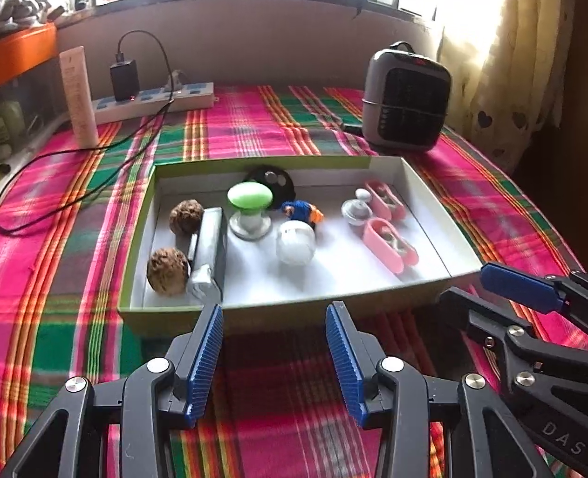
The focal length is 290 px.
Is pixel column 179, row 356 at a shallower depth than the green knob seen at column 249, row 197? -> yes
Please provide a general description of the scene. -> Black gripper fingers with blue pads reach in from the bottom and right of the view towards a table covered with a brightly coloured plaid cloth. A shallow open box on the table contains several small items, including two rough brown round objects, a green-topped object and some pink items. Behind it are a power strip with a black plug and cable, a dark box-shaped device, and a pale curtain.
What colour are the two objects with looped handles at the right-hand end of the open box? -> Pink.
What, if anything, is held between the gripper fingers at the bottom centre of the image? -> Nothing is held.
